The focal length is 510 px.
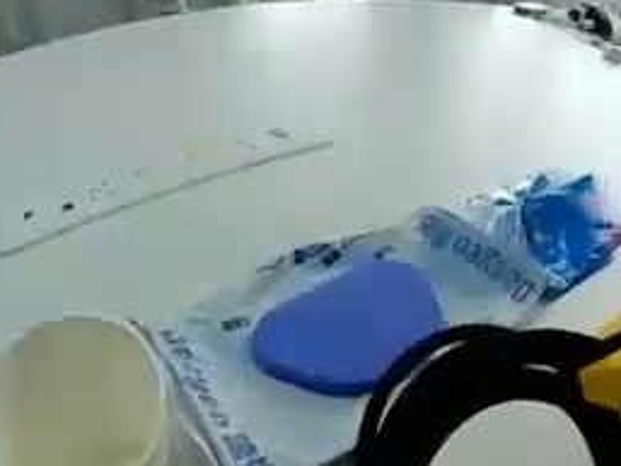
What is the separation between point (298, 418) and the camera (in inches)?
8.67

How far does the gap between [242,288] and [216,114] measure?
269 millimetres

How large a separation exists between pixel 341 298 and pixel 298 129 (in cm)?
24.1

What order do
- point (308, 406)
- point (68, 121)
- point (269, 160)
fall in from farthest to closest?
point (68, 121), point (269, 160), point (308, 406)

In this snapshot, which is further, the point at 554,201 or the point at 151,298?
the point at 554,201

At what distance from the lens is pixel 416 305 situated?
0.273 meters

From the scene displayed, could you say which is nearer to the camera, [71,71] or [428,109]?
[428,109]

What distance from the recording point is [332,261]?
0.309m

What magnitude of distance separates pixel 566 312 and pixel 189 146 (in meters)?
0.332

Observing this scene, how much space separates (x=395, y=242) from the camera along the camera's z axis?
31.9 centimetres

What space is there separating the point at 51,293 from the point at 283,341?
0.504 feet

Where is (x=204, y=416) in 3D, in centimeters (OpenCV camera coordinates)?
(-4.7, 7.6, 20.3)

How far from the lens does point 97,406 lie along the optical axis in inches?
6.81

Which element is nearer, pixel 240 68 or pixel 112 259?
pixel 112 259

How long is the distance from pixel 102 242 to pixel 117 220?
2.5 centimetres

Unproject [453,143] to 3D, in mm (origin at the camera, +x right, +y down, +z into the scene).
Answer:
(136, -90, 478)

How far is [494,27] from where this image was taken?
1.036 meters

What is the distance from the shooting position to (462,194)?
0.402 metres

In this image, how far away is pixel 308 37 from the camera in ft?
2.493

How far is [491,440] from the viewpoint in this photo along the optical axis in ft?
0.718

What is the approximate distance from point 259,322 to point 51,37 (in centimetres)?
138.0

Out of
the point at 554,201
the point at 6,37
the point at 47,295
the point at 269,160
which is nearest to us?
the point at 47,295

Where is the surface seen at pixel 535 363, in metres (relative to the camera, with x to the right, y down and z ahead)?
(0.064, 0.036, 0.132)
